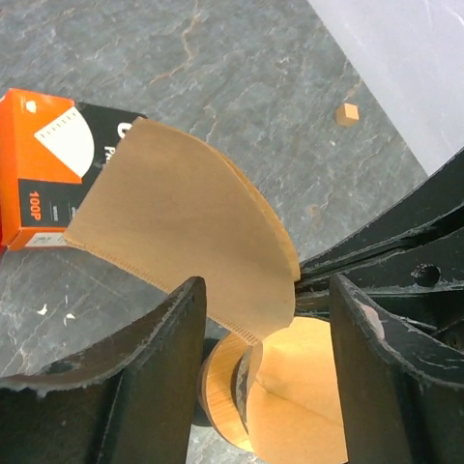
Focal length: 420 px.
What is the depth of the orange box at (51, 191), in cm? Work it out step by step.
Real size ~ 14.2 cm
Opposite edges: (41, 247), (70, 100)
Apparent size = sqrt((70 - 41)**2 + (247 - 100)**2) = 150 px
Distance = focal length * real size / apparent size = 420 * 14.2 / 150 = 39.8 cm
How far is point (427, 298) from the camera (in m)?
0.176
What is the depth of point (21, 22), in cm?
47.0
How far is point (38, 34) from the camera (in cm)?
47.5
